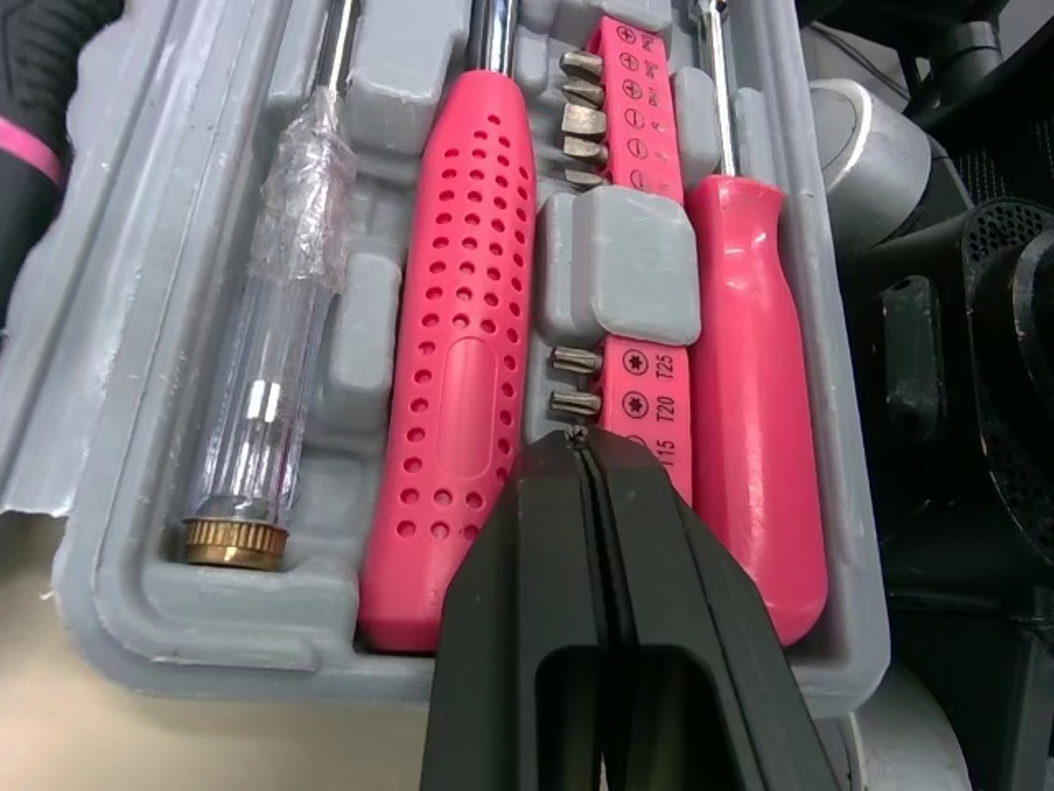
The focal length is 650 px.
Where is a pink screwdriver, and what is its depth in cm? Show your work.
Location: (466, 295)
Edge pixels: (400, 318), (527, 337)
Size in the image = √((527 − 400)² + (337 − 318)²) = 128 px
Actual size ≈ 1.9 cm
Depth = focal length × actual size ÷ size in the image = 650 × 1.9 ÷ 128 = 9.6 cm
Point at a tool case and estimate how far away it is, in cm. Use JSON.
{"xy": [191, 83], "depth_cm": 9.6}
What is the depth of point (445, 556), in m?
0.084
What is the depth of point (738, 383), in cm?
10.4
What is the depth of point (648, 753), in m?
0.063
